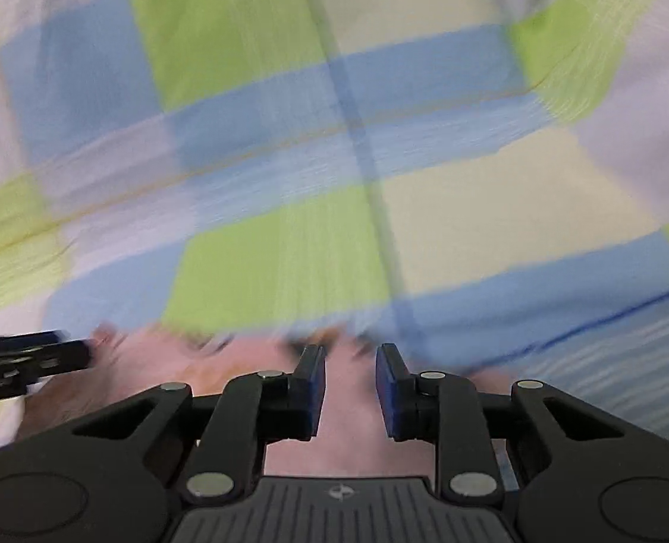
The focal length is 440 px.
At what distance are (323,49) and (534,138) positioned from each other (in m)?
0.213

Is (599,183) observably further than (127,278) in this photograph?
No

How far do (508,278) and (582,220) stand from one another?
0.236 ft

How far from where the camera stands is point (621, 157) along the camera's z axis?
10.58 inches

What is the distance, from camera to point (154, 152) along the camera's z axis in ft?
1.377

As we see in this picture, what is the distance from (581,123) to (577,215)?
0.365 feet

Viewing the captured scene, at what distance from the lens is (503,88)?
0.387 m

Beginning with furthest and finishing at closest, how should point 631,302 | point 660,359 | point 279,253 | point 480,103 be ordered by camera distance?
point 480,103 > point 279,253 > point 631,302 > point 660,359

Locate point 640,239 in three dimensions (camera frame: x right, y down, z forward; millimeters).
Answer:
(185, -18, 225)

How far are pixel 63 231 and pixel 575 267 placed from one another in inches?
19.36

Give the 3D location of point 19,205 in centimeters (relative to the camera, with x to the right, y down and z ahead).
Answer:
(-36.7, -7.3, 42.4)

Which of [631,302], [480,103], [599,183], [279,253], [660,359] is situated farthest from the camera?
[480,103]

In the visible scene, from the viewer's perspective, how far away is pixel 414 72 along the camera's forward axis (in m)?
0.395

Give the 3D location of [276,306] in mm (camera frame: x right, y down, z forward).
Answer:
(-38, 23, 295)

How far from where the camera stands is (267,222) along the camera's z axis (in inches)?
15.02

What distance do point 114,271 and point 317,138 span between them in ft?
0.788

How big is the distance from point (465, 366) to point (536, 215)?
0.428 feet

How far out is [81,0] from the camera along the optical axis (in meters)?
0.342

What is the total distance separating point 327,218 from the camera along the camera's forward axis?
35.6 cm

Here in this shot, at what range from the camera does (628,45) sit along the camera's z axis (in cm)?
25.7

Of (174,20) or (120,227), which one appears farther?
(120,227)

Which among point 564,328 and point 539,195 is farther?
point 539,195

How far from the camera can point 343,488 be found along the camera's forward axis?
58 mm
